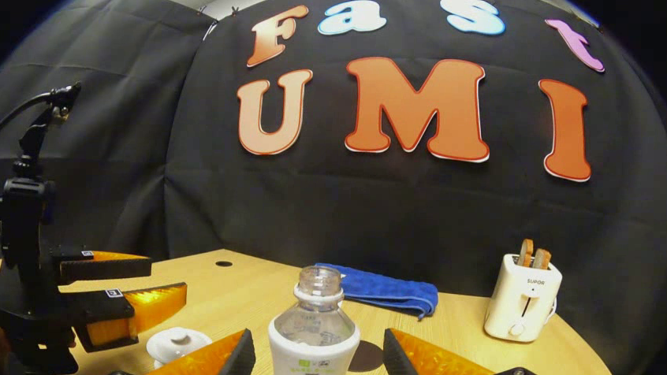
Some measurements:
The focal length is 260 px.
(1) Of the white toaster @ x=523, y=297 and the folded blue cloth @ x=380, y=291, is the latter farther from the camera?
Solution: Yes
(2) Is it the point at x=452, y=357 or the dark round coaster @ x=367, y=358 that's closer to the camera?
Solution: point at x=452, y=357
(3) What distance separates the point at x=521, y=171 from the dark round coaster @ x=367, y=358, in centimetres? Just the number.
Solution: 49.4
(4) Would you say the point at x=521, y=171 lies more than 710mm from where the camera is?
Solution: No
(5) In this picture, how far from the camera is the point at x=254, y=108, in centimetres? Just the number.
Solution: 74.0
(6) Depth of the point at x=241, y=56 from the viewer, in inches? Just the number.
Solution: 31.4
